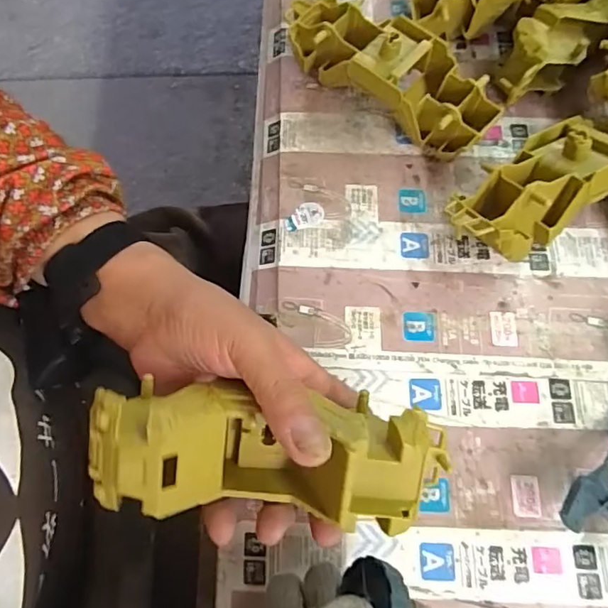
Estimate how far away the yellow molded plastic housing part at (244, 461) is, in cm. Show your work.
Opposite edges: (89, 443), (448, 470)
Actual size ≈ 17.6 cm
Apparent size = √((448 - 89)² + (470 - 443)²) = 360 px
Focal length ≈ 530 px
Depth = focal length × actual size / apparent size = 530 × 17.6 / 360 = 25.9 cm
